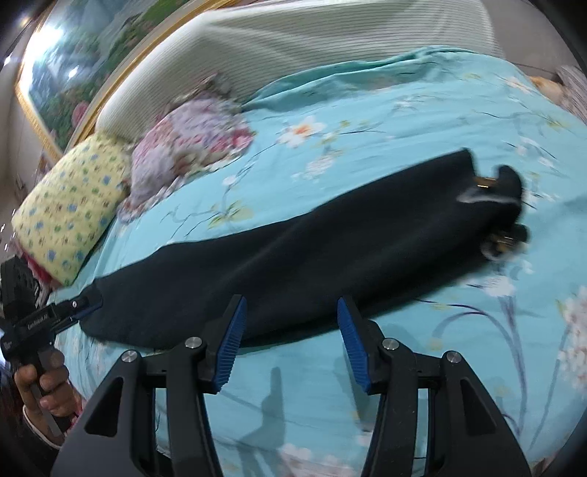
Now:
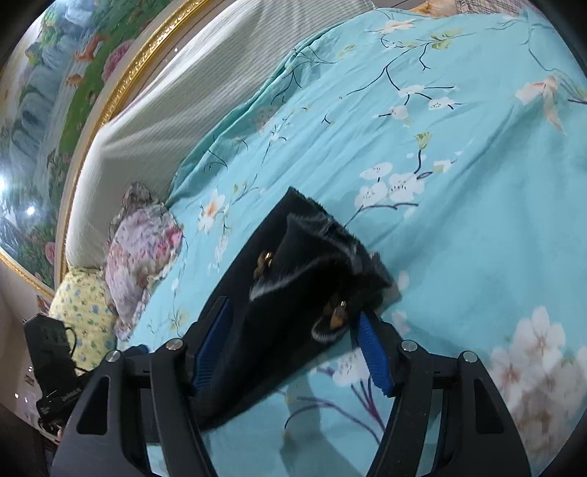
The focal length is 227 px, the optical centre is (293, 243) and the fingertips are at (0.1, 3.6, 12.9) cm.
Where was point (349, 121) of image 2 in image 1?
[483, 132]
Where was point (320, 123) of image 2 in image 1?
[456, 119]
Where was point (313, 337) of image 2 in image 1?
[483, 254]
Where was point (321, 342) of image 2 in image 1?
[489, 259]
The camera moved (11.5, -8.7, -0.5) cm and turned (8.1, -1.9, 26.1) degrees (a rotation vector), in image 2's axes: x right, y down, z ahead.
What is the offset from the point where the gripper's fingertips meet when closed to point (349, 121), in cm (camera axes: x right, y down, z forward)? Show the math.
Match in image 1: (483, 132)
Lens distortion: too large to triangulate
Estimated depth ~ 22.1 cm
Right of the camera ~ 6.3 cm
Down from the camera ~ -13.6 cm
Offset = (right, down, depth) - fingertips = (6.3, -13.6, 22.1) - (0.1, 3.6, 12.9) = (6.2, -17.2, 9.2) cm
If I closed now, would that point be between the fingertips? no
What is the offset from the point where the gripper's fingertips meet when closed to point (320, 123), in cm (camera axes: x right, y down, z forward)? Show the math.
Match in image 1: (456, 119)
Lens distortion: too large to triangulate
Estimated depth ~ 26.0 cm
Right of the camera ~ 3.6 cm
Down from the camera ~ -15.3 cm
Offset = (right, down, depth) - fingertips = (3.6, -15.3, 26.0) - (0.1, 3.6, 12.9) = (3.5, -18.9, 13.1) cm
If I closed now, would that point be between the fingertips? no
